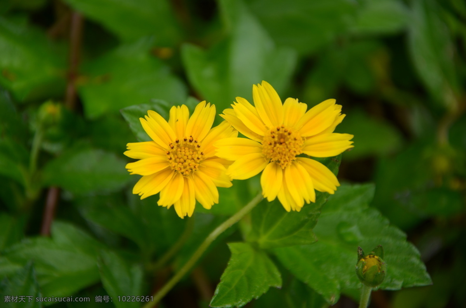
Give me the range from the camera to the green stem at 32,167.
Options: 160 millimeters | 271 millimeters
160 millimeters
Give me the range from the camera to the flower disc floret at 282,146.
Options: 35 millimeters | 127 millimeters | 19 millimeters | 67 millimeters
127 millimeters
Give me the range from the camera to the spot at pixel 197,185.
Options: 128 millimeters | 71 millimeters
128 millimeters
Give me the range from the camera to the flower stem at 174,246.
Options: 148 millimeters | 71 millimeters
148 millimeters
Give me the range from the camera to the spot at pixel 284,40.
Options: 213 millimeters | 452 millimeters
213 millimeters
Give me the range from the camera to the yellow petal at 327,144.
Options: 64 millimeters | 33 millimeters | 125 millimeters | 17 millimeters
125 millimeters
